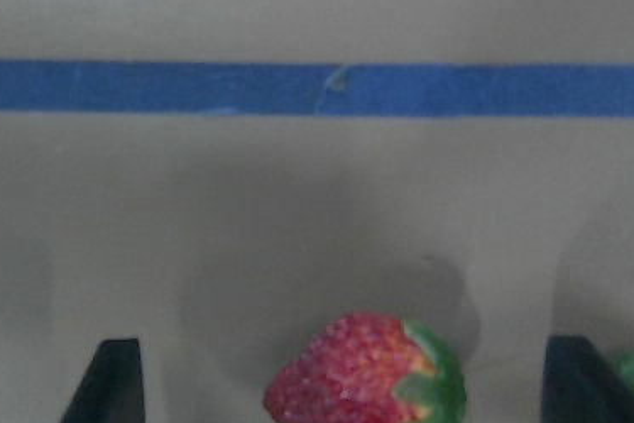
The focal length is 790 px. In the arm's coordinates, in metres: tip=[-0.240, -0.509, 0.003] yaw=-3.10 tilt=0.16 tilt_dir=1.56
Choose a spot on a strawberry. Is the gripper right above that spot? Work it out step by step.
Strawberry: at (371, 396)
Going straight down, the gripper lands at: (342, 374)
Gap right in the picture ≈ 0.004 m
Gap up in the picture ≈ 0.010 m (measured parallel to the ground, though from here the point appears below the landing spot)
Picture right, in the arm's axes = (cos(yaw), sin(yaw)) = (cos(-3.10), sin(-3.10)) = (-0.999, -0.042)
Picture up, in the arm's axes = (-sin(yaw), cos(yaw)) = (0.042, -0.999)
Move = gap right · picture right + gap up · picture up = 0.004 · (-0.999, -0.042) + 0.010 · (0.042, -0.999) = (-0.004, -0.010) m
Goal = tip + move = (-0.240, -0.509) + (-0.004, -0.010) = (-0.244, -0.519) m
Length of the move = √((-0.004)² + (-0.010)²) = 0.011 m
Lined up (within 0.02 m)? 0.011 < 0.02, so yes
